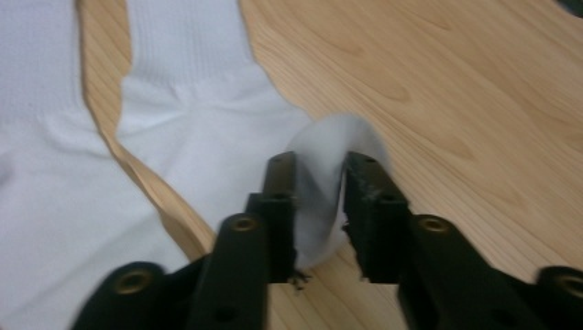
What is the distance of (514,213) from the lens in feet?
0.54

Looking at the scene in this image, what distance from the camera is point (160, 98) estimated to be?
17.5cm

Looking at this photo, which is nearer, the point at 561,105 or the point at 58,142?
the point at 58,142

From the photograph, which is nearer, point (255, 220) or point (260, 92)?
point (255, 220)

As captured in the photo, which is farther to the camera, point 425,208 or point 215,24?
point 215,24

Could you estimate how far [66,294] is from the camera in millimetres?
140

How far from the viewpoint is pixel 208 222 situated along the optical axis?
0.15m

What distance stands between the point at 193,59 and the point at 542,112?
0.720 feet

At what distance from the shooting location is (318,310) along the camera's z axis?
0.473 feet

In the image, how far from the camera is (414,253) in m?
0.07

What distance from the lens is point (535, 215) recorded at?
6.46 inches

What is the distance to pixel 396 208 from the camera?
0.07 metres

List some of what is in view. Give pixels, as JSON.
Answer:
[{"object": "white cloth", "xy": [319, 200]}]

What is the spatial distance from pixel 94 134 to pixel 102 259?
68 millimetres

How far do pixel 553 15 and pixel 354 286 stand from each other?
0.23m

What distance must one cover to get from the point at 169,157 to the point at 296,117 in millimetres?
74

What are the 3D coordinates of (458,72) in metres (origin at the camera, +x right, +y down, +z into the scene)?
(0.108, -0.059, 0.191)

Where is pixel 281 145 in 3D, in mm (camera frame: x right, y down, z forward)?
(-6, -11, 169)
